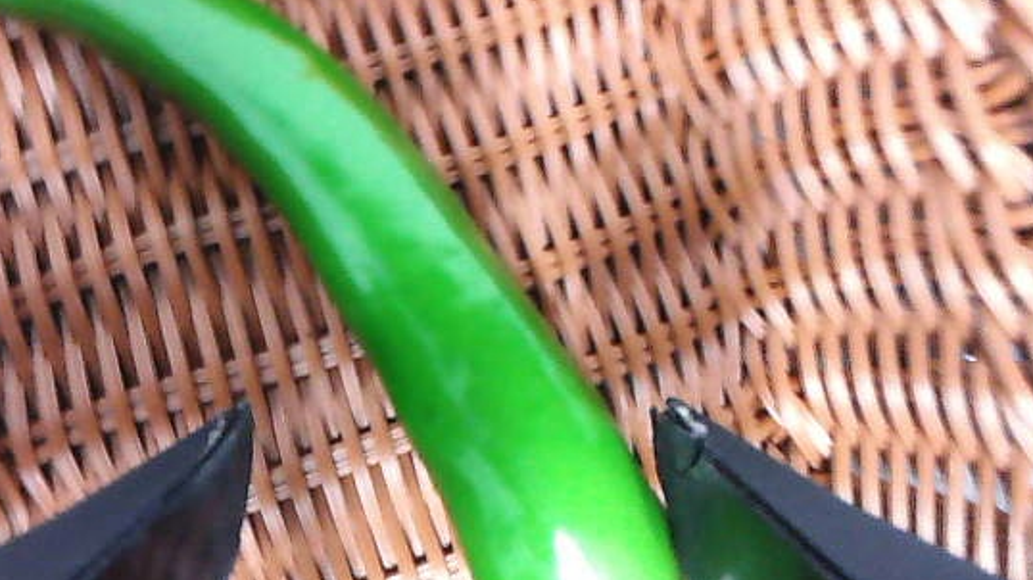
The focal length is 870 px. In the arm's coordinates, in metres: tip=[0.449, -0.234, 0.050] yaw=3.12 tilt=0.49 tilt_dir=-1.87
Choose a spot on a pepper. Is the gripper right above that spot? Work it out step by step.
Pepper: pixel (388, 275)
Going straight down, the gripper lands at: (457, 430)
Gap right in the image ≈ -0.010 m
Gap up in the image ≈ 0.023 m
Image right, in the arm's axes = (cos(yaw), sin(yaw)) = (cos(3.12), sin(3.12)) = (-1.000, 0.022)
Image up, in the arm's axes = (-sin(yaw), cos(yaw)) = (-0.022, -1.000)
Move = gap right × image right + gap up × image up = -0.010 × (-1.000, 0.022) + 0.023 × (-0.022, -1.000) = (0.009, -0.023) m
New position = tip + move = (0.449, -0.234) + (0.009, -0.023) = (0.458, -0.257) m
Length of the move = √(0.009² + (-0.023)²) = 0.025 m
Lined up (within 0.02 m)? 0.025 ≥ 0.02, so no
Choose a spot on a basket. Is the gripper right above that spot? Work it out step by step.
Basket: pixel (828, 175)
Going straight down, the gripper lands at: (457, 430)
Gap right in the image ≈ 0.063 m
Gap up in the image ≈ 0.040 m
Image right, in the arm's axes = (cos(yaw), sin(yaw)) = (cos(3.12), sin(3.12)) = (-1.000, 0.022)
Image up, in the arm's axes = (-sin(yaw), cos(yaw)) = (-0.022, -1.000)
Move = gap right × image right + gap up × image up = 0.063 × (-1.000, 0.022) + 0.040 × (-0.022, -1.000) = (-0.064, -0.039) m
New position = tip + move = (0.449, -0.234) + (-0.064, -0.039) = (0.385, -0.273) m
Length of the move = √((-0.064)² + (-0.039)²) = 0.075 m
Lined up (within 0.02 m)? 0.075 ≥ 0.02, so no
